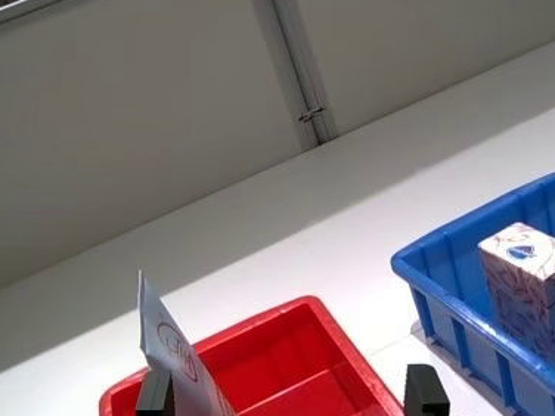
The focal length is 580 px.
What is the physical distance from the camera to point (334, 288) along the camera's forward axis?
0.589 m

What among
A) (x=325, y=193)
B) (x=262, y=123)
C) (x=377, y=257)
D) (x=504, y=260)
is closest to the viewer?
(x=504, y=260)

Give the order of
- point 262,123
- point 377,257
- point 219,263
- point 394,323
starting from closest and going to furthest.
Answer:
point 394,323 → point 377,257 → point 219,263 → point 262,123

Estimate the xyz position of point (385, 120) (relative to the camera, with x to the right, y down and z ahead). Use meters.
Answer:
(0.180, -0.146, 0.964)

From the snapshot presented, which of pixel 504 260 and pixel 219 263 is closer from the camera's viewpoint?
pixel 504 260

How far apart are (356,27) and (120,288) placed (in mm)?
543

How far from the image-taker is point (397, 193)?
72.2 cm

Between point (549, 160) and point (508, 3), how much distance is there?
45.0cm

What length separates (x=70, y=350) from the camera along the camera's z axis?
64.5cm

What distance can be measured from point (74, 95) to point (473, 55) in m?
0.665

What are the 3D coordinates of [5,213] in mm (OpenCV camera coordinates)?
(-398, 7, 839)

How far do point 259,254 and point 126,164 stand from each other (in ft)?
0.968

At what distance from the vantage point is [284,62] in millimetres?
905

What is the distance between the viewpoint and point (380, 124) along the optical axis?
96.1cm

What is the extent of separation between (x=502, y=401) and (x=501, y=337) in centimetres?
7.6

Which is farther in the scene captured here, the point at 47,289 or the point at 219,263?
the point at 47,289

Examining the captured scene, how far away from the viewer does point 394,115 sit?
973mm

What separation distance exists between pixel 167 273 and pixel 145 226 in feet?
0.601

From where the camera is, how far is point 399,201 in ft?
2.317

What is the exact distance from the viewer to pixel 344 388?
433 mm

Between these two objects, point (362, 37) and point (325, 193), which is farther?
point (362, 37)

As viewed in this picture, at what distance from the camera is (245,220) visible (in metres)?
0.801

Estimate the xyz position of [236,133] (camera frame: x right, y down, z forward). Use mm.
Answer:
(-64, -118, 917)
